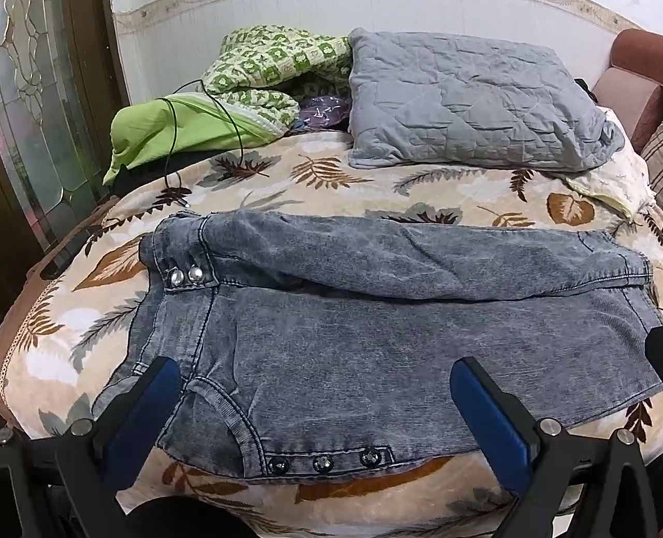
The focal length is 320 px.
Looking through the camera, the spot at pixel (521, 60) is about 54.1 cm away.
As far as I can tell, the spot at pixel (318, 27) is 80.3 cm from the camera.
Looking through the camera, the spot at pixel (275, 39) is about 68.2 cm away.
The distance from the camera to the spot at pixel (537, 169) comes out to 57.1 cm.
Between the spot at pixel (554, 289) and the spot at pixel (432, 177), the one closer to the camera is the spot at pixel (554, 289).
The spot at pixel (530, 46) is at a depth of 54.5 cm.
